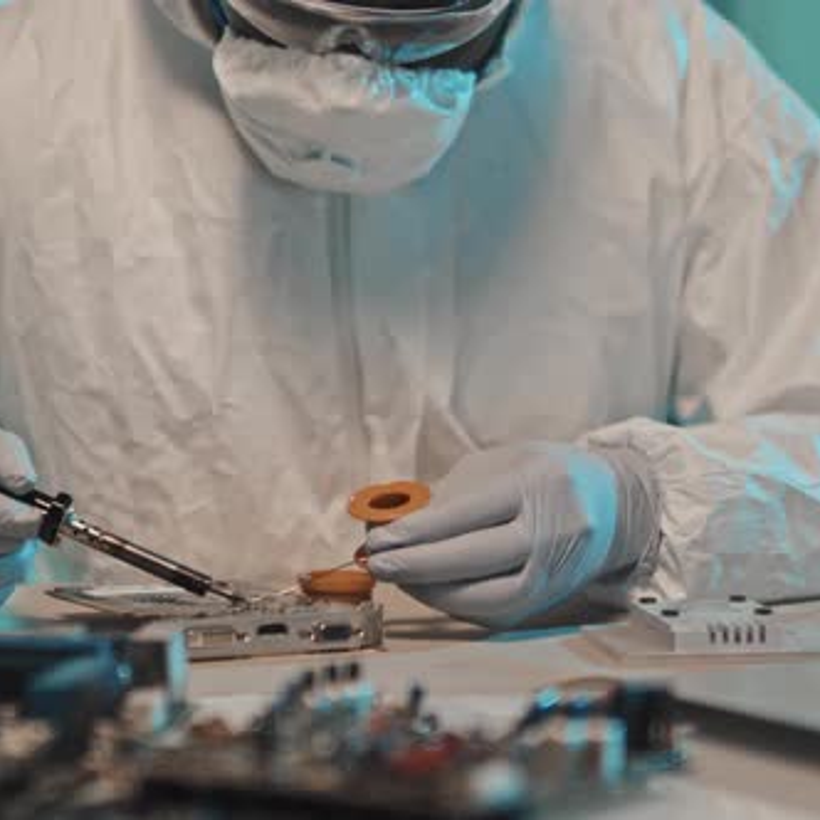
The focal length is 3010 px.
Please tell me the depth of the face mask located at (342, 114) as seen from the camera. 1.66 m
What's the distance from my viewpoint to the white plastic component located at (719, 631)? 1.45 m
distance camera the soldering iron 1.58 m
Tell me if the electronic component located at (240, 621) is beyond 1 m from the camera. Write 1 for yes and 0 for no. 1
What's the camera depth reading for the blue latex glove located at (522, 532)? 1.58 m
